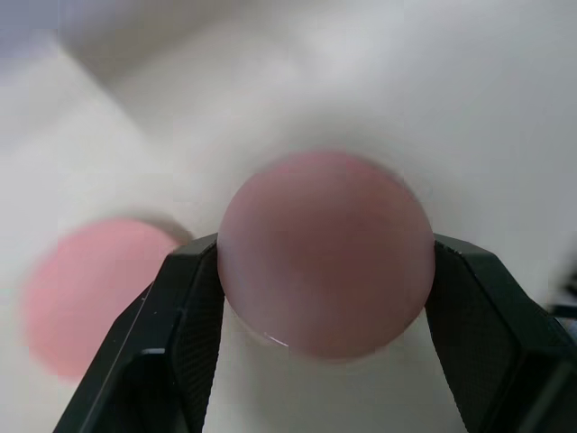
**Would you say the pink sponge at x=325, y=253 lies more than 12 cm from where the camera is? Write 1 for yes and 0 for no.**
0

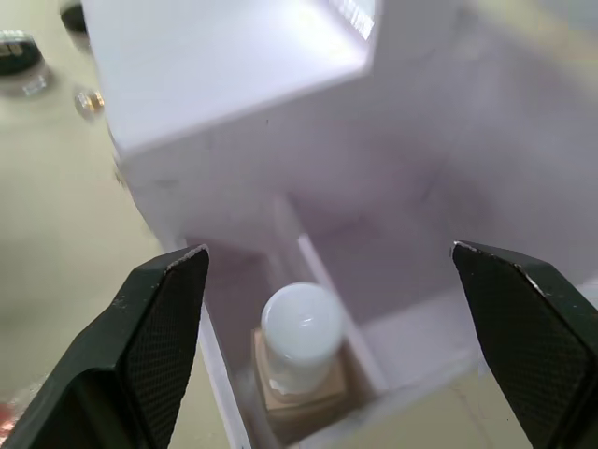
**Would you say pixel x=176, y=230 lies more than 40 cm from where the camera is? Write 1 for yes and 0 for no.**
0

